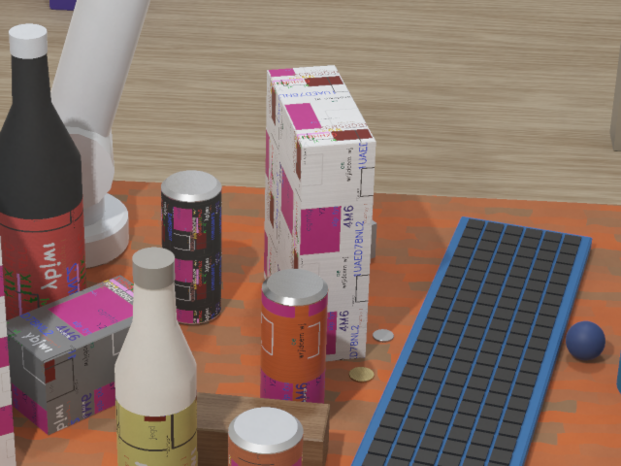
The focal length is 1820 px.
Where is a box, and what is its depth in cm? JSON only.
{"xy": [320, 195], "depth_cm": 150.5}
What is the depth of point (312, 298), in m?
1.432
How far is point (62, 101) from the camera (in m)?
1.653
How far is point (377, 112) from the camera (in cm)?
396.8
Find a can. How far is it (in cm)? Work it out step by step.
Pixel: (193, 243)
Endpoints: (191, 171), (191, 324)
Span in pixels = 324 - 171 = 153 px
Real span: about 13.9 cm
Depth = focal length * real span / span in pixels = 1820 * 13.9 / 153 = 165.3 cm
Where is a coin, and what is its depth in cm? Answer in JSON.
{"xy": [382, 335], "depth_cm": 162.6}
